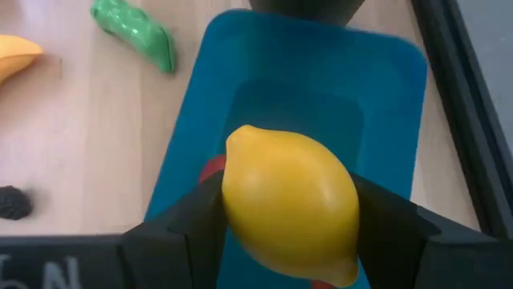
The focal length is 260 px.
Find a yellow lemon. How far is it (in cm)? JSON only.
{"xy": [290, 204], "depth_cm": 7.7}
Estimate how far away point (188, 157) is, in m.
0.165
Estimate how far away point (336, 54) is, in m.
0.177
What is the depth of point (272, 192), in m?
0.078
